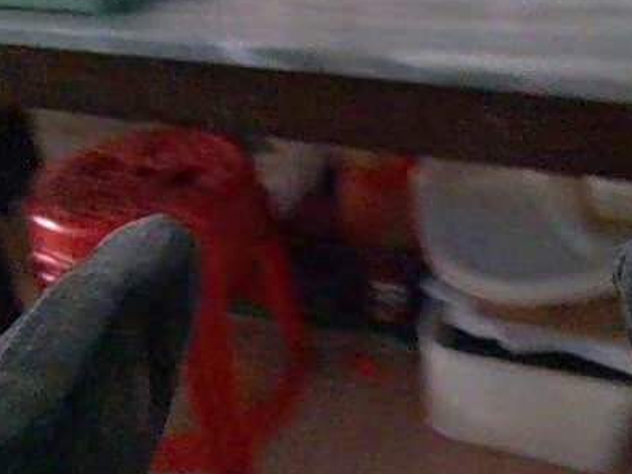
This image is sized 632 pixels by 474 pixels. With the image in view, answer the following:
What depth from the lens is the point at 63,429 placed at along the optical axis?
6.4 centimetres

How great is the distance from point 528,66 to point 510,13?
0.425ft

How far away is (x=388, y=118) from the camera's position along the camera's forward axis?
510 millimetres

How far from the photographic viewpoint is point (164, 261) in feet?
0.29

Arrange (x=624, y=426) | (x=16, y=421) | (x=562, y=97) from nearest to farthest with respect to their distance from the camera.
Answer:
(x=16, y=421), (x=562, y=97), (x=624, y=426)

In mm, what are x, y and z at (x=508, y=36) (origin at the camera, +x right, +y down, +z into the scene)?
(150, -156, 494)

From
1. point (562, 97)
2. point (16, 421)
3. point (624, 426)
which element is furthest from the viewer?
point (624, 426)

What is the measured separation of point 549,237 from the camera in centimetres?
96.3

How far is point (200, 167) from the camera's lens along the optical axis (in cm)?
86.9

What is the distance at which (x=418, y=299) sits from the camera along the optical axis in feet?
3.85

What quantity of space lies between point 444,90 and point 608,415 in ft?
2.04

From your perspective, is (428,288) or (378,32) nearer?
(378,32)

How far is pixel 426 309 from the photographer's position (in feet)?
3.17

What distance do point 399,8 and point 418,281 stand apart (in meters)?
0.66

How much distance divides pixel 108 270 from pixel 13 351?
0.02 metres

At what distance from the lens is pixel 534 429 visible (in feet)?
3.13

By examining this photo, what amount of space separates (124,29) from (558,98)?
349 millimetres

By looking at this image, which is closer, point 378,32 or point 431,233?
point 378,32

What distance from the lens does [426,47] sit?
0.48 m

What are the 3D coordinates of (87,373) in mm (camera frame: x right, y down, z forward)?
(-23, 14, 68)

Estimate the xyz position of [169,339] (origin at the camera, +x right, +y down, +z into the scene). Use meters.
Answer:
(-0.020, 0.014, 0.090)

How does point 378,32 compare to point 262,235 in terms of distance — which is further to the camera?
point 262,235

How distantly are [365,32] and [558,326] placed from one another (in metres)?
0.54
